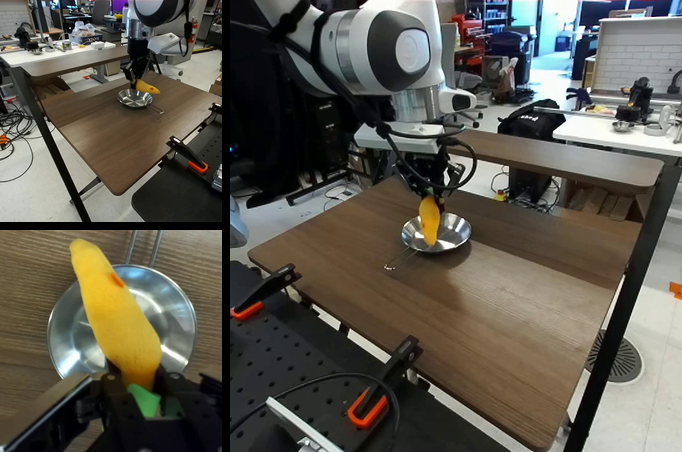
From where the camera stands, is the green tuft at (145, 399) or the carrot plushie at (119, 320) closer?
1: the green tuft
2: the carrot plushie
1: the green tuft
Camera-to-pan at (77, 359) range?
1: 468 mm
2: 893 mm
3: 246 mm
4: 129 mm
3: 246 mm
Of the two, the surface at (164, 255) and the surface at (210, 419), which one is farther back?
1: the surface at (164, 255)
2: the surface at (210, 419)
1: the surface at (164, 255)
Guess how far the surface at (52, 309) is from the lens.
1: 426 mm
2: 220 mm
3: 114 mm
2: 220 mm
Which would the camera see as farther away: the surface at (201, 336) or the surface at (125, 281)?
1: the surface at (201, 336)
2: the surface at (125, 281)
1: the surface at (201, 336)
